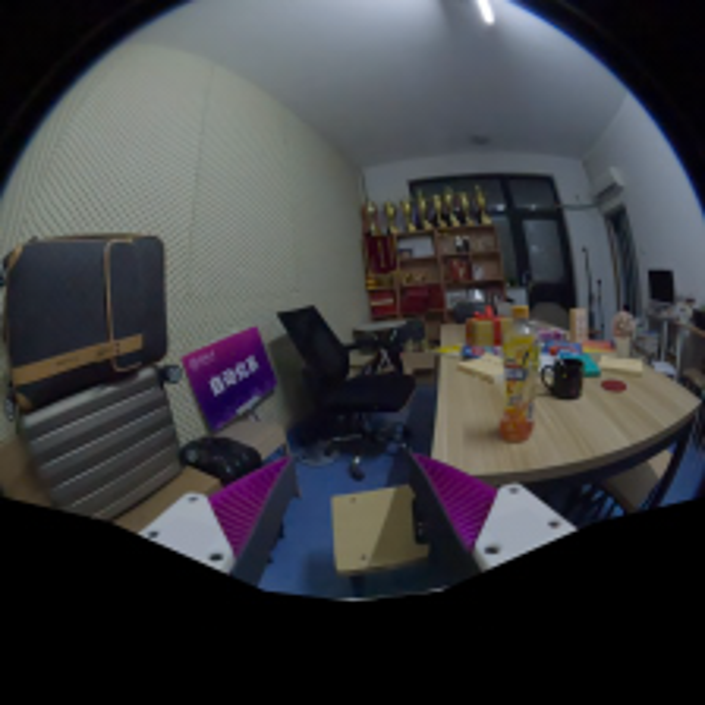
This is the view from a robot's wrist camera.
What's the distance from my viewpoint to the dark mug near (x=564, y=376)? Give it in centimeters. around 47.2cm
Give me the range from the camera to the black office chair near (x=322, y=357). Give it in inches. around 66.7in
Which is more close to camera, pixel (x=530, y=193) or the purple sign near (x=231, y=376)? the purple sign near (x=231, y=376)
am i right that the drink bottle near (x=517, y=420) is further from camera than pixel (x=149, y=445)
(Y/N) N
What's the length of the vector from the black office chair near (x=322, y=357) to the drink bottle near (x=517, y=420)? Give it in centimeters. around 139.5cm
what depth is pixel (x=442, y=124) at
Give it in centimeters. around 222.1cm
